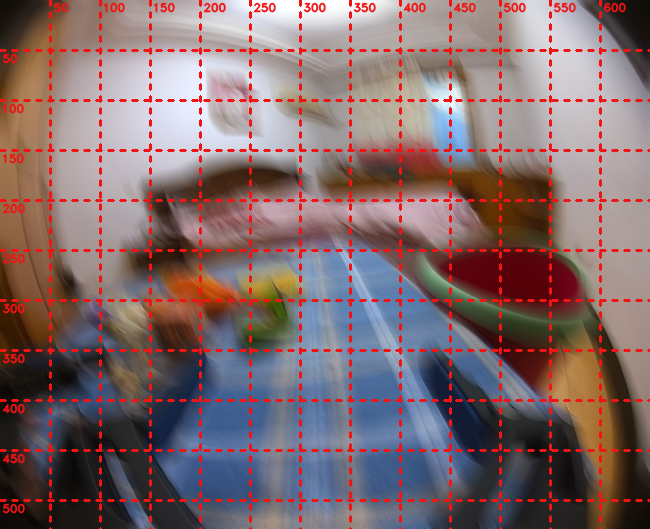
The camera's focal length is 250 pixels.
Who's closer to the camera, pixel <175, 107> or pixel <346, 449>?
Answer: pixel <346, 449>
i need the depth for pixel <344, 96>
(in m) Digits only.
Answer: 3.43
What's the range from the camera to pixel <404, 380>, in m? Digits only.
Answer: 0.15
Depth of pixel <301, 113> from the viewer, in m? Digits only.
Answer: 3.25
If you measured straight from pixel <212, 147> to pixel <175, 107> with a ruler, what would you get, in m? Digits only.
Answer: 0.61
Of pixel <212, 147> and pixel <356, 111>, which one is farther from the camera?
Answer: pixel <356, 111>
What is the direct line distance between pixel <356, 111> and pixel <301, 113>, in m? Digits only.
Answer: 0.84
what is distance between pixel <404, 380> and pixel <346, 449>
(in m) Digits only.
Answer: 0.06
